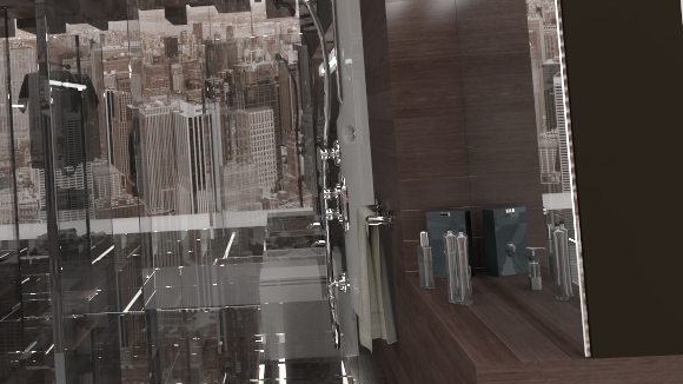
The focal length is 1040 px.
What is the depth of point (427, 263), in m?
2.607
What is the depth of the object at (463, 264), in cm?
236.1
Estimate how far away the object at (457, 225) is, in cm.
275.1
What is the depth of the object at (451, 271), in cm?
239.8
